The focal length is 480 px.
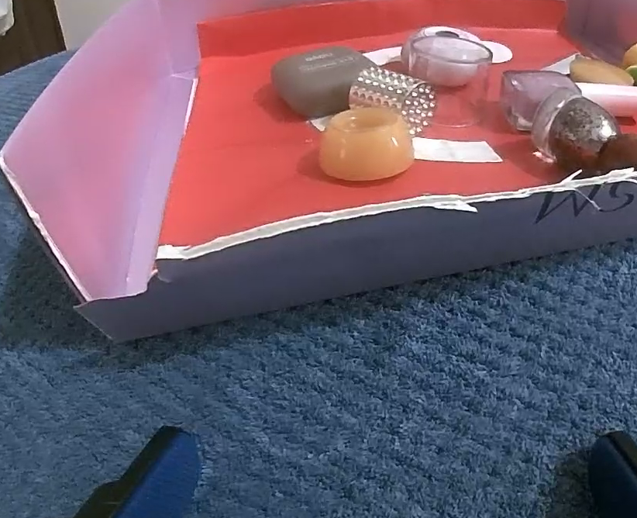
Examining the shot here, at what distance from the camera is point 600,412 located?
0.340ft

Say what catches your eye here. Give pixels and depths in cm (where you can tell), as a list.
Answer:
- lilac bottle [531,91]: 19.1 cm
- shallow lilac box [101,115]: 15.8 cm
- clear round jar [447,56]
- orange ring-shaped pot [366,146]
- grey case [318,80]: 21.5 cm
- blue towel-covered table [395,425]: 11.1 cm

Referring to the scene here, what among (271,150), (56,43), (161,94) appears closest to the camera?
(271,150)

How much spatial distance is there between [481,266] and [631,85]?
16.2 cm

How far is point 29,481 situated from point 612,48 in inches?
15.71

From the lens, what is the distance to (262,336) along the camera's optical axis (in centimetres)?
13.4

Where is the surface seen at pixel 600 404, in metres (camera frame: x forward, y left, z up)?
(0.106, -0.073, -0.038)

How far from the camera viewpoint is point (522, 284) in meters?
0.137

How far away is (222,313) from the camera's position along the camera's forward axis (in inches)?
5.21

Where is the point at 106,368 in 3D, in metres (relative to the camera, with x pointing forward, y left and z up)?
(0.133, 0.065, -0.031)

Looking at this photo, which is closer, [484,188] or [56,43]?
[484,188]

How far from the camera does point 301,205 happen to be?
170 mm

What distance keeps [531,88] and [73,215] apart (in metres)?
0.190

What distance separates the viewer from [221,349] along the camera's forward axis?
0.436 feet

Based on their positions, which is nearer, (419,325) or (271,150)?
(419,325)

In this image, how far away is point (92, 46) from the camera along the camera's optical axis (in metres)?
0.154

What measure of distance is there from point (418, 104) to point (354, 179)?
2.00 inches

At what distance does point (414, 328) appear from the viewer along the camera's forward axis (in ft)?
0.429
